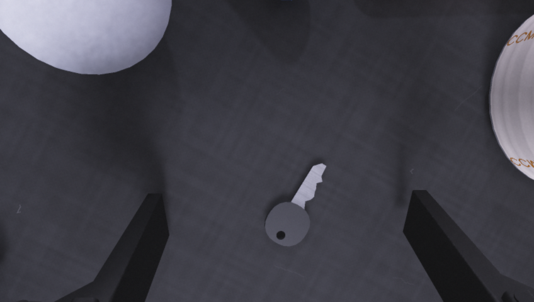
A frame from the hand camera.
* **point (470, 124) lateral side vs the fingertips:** Right.
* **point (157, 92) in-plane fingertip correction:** 2.1 inches to the left, 1.8 inches up.
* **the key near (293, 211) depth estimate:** 5.6 inches.
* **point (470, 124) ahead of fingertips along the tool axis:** 1.1 inches.
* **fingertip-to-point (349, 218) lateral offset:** 1.1 inches to the right.
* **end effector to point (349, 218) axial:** 0.3 inches.
